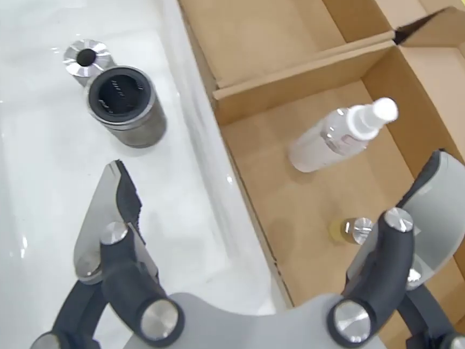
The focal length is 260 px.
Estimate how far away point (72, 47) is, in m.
0.224
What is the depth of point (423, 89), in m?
0.268
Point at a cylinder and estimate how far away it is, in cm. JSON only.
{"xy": [122, 100], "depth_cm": 22.5}
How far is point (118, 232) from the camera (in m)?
0.081
